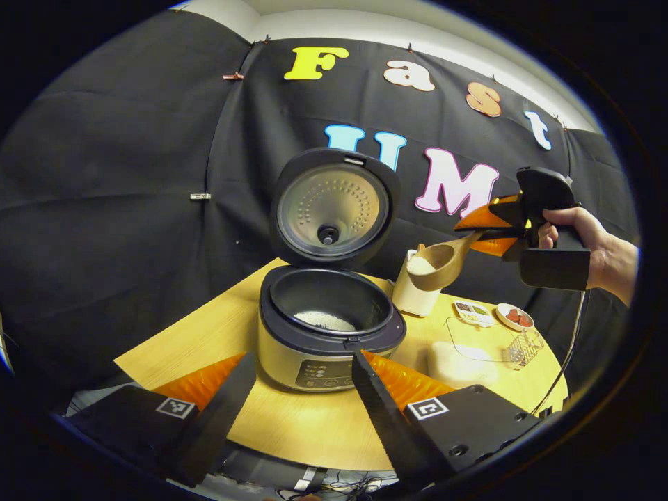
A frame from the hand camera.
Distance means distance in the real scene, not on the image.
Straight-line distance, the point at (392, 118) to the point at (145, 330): 141.2 cm.
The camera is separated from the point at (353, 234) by 43.4 cm.
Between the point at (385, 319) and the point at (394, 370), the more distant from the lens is the point at (385, 319).
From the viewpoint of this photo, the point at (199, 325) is 38.1 cm away.
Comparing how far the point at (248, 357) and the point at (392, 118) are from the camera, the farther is the point at (392, 118).
